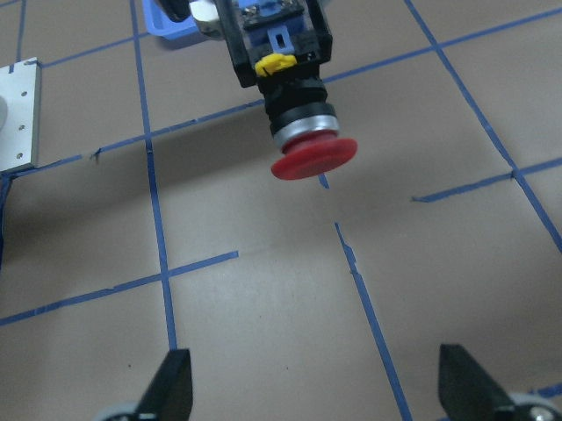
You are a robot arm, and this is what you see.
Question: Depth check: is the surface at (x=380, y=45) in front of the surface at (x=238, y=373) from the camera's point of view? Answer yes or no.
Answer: no

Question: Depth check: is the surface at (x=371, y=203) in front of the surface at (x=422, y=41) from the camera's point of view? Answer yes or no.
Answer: yes

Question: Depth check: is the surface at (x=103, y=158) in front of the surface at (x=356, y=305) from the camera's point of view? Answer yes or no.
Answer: no

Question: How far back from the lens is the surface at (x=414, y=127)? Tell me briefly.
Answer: Approximately 58.0cm.

